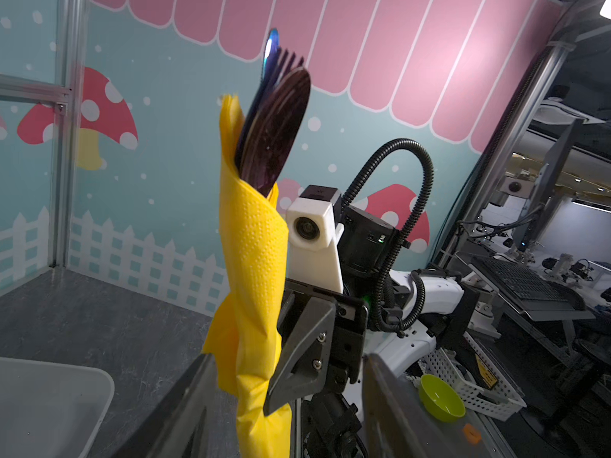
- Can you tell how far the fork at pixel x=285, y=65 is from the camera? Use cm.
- 9.3 cm
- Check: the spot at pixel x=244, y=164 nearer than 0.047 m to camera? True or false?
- false
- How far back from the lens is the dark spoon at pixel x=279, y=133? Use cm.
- 9.7 cm
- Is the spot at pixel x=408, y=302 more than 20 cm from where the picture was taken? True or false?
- true
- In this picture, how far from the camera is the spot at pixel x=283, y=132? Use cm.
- 9.8 cm
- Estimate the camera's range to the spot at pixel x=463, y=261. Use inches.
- 27.0 in
